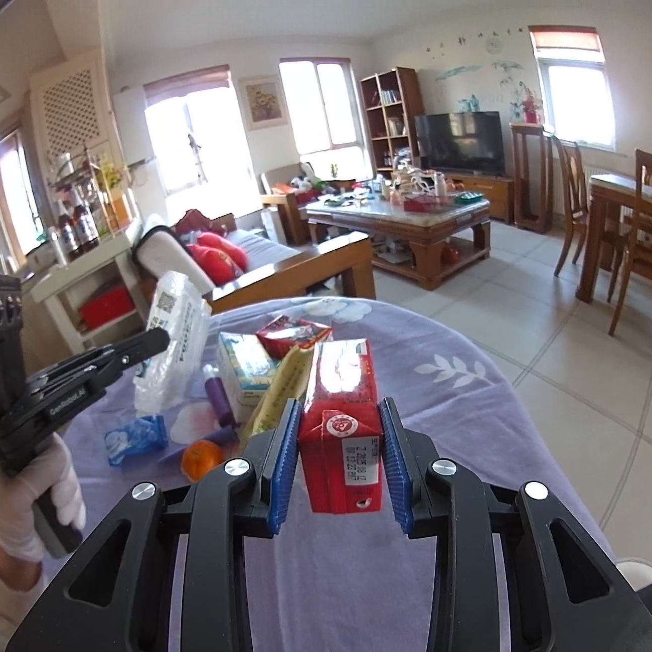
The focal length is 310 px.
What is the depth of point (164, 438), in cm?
27.9
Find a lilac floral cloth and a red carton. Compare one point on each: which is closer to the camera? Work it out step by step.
Lilac floral cloth: pixel (335, 583), depth ≈ 15.7 cm
Red carton: pixel (340, 426), depth ≈ 10.9 cm
Comparison: 10.9 < 15.7
Closer: red carton
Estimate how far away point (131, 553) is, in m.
0.044
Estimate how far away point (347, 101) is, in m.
3.459
